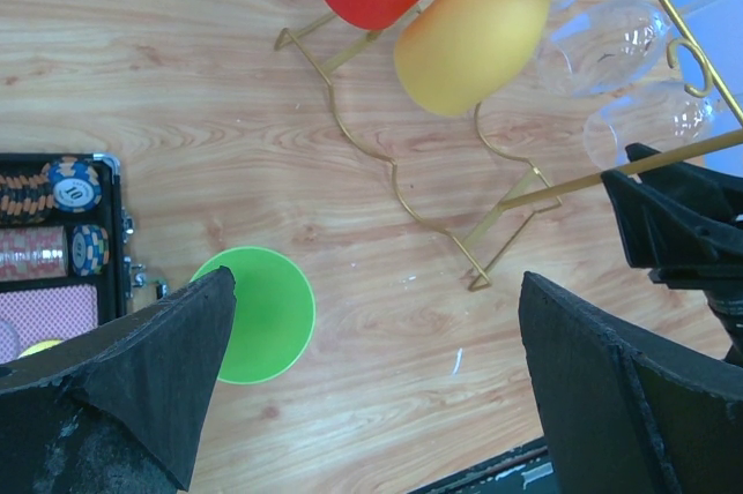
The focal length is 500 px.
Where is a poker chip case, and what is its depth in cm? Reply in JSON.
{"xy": [4, 245], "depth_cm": 35.6}
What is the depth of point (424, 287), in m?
0.55
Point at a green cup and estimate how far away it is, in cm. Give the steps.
Location: (273, 331)
Opposite edges: (243, 248), (276, 375)
Size in pixels = sqrt((276 - 243)**2 + (375 - 248)**2) = 131 px
Physical size ~ 8.2 cm
Distance from the camera = focal length * physical size / size in pixels = 500 * 8.2 / 131 = 31.3 cm
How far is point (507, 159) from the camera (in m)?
0.63
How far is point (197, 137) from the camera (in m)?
0.47
